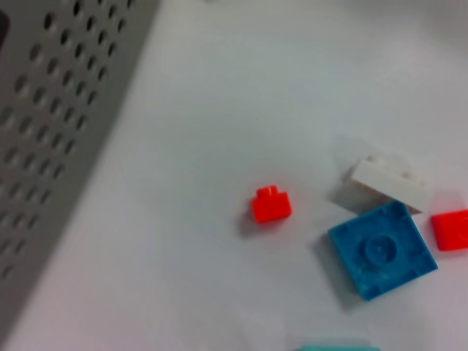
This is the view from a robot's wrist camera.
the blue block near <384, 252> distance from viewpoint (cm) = 18
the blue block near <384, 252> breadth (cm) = 3
